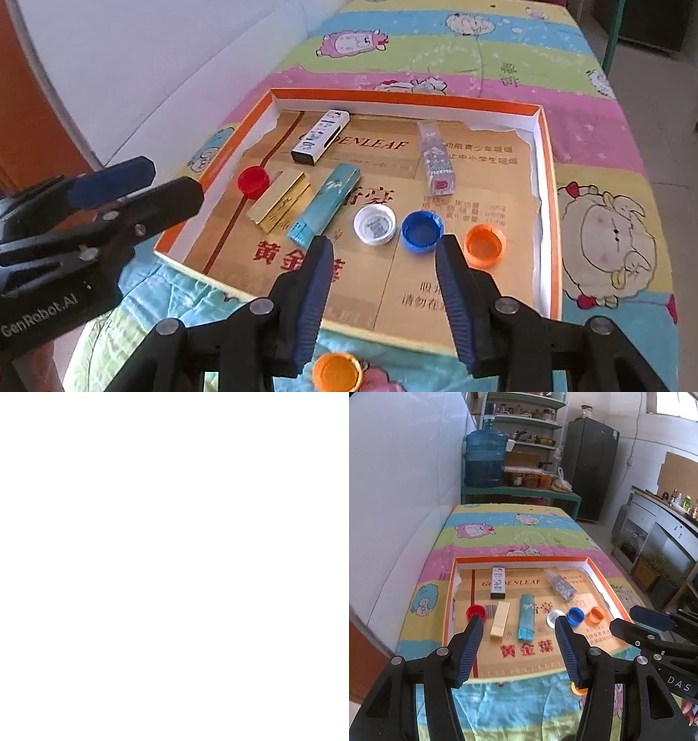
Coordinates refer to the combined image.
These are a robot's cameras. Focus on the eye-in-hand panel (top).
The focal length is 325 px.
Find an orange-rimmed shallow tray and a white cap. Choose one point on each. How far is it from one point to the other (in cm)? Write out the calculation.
Orange-rimmed shallow tray: pixel (545, 161), depth ≈ 24.6 cm
White cap: pixel (374, 224), depth ≈ 24.2 cm
Difference in the image plane ≈ 14.9 cm
Depth difference = 24.6 − 24.2 = 0.4 cm
Total distance = √(difference in the image plane² + depth difference²) = √(14.9² + 0.4²) = 14.9 cm
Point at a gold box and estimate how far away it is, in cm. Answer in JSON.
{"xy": [279, 201], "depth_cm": 25.7}
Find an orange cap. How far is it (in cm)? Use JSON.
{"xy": [486, 245], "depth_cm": 22.1}
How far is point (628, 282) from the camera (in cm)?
18.4
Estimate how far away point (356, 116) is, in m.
0.352
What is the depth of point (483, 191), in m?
0.258
